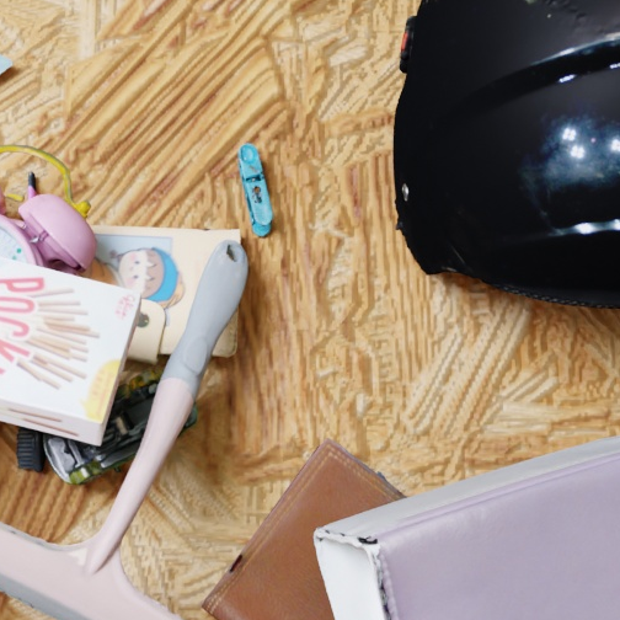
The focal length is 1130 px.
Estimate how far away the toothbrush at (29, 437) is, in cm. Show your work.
Edges: (31, 172), (31, 472)
Physical span across the line of sight ≈ 18.1 cm
Span in the image = 472 − 172 = 300 px
Distance from the camera = focal length × physical span ÷ span in the image = 1130 × 18.1 ÷ 300 = 68.2 cm
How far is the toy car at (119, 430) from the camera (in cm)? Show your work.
Edges: (44, 454), (158, 380)
Physical span across the line of sight ≈ 7.9 cm
Span in the image = √((158 − 44)² + (454 − 380)²) = 136 px
Distance from the camera = focal length × physical span ÷ span in the image = 1130 × 7.9 ÷ 136 = 65.6 cm
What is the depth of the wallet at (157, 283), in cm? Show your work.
Edges: (96, 241), (241, 241)
Physical span across the line of sight ≈ 8.7 cm
Span in the image = 241 − 96 = 145 px
Distance from the camera = focal length × physical span ÷ span in the image = 1130 × 8.7 ÷ 145 = 67.8 cm
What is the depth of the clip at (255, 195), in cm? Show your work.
Edges: (244, 143), (266, 236)
Physical span across the line of sight ≈ 5.8 cm
Span in the image = √((266 − 244)² + (236 − 143)²) = 96 px
Distance from the camera = focal length × physical span ÷ span in the image = 1130 × 5.8 ÷ 96 = 68.3 cm
